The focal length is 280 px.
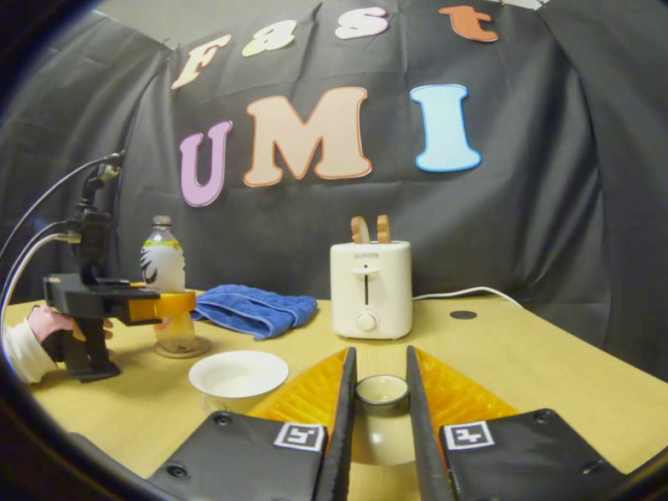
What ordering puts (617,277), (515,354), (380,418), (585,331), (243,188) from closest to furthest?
(380,418)
(515,354)
(617,277)
(585,331)
(243,188)

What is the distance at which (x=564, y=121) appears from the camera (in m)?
0.529

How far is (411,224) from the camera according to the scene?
746 millimetres

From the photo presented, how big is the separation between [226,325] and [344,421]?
0.499 m

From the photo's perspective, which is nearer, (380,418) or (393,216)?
(380,418)

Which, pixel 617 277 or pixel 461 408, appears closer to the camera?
pixel 461 408

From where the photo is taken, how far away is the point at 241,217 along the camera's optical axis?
2.900 ft

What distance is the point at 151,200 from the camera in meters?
1.003

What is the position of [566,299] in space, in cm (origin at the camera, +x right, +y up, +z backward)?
(66.6, -17.7, -57.8)

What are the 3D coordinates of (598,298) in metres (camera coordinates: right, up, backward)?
(0.751, -0.177, -0.506)

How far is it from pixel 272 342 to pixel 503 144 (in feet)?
2.697

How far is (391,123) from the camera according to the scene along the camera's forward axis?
73.4 centimetres

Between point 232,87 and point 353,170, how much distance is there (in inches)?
27.76

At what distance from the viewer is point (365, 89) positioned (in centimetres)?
73.6

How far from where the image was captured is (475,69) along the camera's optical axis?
25.03 inches

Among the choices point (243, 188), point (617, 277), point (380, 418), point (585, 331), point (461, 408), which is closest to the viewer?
point (461, 408)

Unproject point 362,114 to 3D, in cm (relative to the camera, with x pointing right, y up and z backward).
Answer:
(7.2, 47.7, -75.2)

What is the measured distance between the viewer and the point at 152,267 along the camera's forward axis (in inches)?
13.35

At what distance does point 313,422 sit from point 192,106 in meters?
1.338

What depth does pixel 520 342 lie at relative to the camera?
1.178 feet

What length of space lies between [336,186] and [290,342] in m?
0.522

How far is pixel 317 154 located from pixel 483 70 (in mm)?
659

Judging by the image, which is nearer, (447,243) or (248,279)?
(447,243)
